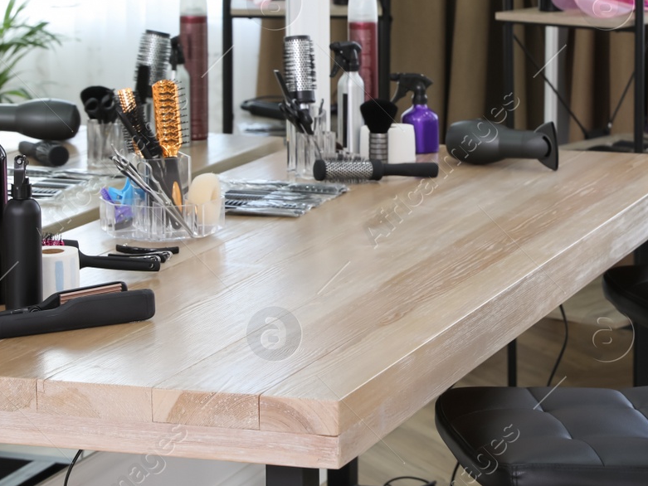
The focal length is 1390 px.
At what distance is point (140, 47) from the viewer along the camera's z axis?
7.47ft

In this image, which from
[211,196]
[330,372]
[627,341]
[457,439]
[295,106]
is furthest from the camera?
[627,341]

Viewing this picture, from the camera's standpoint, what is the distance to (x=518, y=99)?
4.13 metres

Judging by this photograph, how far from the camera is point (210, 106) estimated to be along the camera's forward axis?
261cm

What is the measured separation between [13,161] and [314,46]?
38.0 inches

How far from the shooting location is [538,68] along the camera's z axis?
4096 millimetres

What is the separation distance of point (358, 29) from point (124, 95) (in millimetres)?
860

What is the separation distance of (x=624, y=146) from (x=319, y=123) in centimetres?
130

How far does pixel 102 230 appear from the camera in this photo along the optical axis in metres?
2.02

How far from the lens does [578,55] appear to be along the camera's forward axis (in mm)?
3980

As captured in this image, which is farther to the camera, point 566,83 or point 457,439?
point 566,83

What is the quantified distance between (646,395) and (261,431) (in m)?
0.69

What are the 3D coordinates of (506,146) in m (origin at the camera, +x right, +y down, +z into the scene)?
(0.33, -0.17, 2.50)

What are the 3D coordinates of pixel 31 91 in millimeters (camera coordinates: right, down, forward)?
(-424, -221, 2059)

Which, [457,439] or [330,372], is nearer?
[330,372]

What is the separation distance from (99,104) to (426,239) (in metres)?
0.59

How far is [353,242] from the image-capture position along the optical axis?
6.44 feet

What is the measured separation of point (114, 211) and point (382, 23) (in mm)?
1902

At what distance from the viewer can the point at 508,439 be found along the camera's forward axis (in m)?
1.64

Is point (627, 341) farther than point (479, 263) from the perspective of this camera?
Yes

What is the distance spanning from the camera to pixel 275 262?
6.09 feet

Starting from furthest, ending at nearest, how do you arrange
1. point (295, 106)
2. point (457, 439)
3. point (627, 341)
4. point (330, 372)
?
point (627, 341), point (295, 106), point (457, 439), point (330, 372)

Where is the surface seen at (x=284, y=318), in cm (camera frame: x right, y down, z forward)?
(-4, 8, 159)
